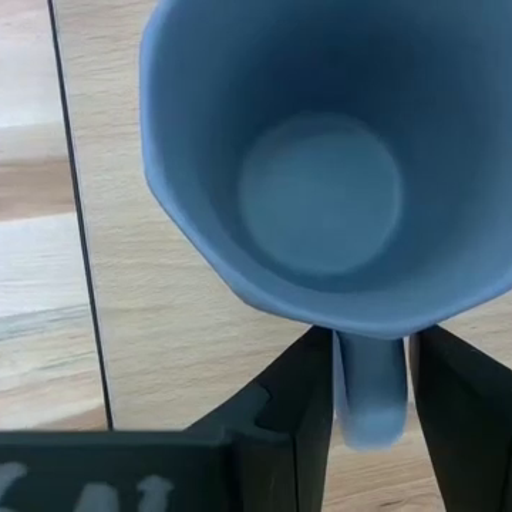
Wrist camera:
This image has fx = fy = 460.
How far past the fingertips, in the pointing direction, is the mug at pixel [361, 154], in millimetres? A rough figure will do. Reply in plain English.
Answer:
The forward offset of the mug at pixel [361, 154] from the gripper's fingertips along the approach axis is 52 mm.
